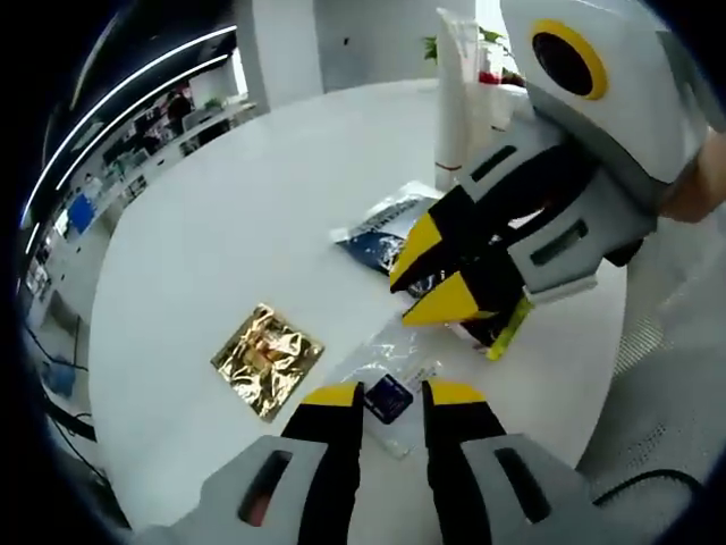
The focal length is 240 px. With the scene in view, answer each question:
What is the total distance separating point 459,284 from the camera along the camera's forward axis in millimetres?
99

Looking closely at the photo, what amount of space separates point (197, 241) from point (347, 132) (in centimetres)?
32.2

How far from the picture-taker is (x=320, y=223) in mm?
214

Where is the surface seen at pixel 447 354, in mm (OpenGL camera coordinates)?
(36, -44, -134)

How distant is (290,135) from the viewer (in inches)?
16.59

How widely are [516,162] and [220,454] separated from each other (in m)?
0.230

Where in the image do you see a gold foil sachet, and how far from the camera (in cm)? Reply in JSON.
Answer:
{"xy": [268, 358], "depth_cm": 13.6}

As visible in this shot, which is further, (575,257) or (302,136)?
(302,136)

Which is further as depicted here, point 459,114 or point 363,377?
point 459,114

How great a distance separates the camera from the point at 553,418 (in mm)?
100

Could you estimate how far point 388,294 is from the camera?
16.2 centimetres

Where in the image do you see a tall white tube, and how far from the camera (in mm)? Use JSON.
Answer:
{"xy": [454, 102], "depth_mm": 152}

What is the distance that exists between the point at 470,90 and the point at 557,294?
0.588 feet

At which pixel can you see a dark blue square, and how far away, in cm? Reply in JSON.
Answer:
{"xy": [386, 399], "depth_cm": 12.0}

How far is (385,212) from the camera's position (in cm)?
21.1

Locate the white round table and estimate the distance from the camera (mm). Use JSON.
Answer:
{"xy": [227, 204], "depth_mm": 261}

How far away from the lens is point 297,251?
0.634 feet

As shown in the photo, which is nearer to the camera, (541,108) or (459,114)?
(541,108)

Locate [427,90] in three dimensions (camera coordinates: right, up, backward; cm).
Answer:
(16.7, 78.1, -75.5)

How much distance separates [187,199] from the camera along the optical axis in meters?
0.307

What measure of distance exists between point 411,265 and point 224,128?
124.30 inches

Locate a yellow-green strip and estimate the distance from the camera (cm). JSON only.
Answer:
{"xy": [507, 329], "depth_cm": 13.8}
